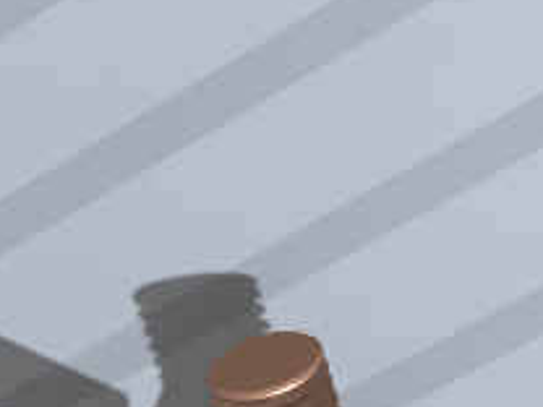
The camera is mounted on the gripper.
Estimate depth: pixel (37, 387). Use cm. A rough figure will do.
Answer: 15 centimeters or so.
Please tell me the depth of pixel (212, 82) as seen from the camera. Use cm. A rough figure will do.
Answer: Approximately 14 centimeters.
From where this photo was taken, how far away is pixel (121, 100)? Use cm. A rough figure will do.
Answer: 14 centimeters or so.
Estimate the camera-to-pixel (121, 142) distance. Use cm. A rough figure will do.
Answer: I'd estimate 14 centimeters.
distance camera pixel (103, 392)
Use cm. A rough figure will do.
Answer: Maybe 15 centimeters.
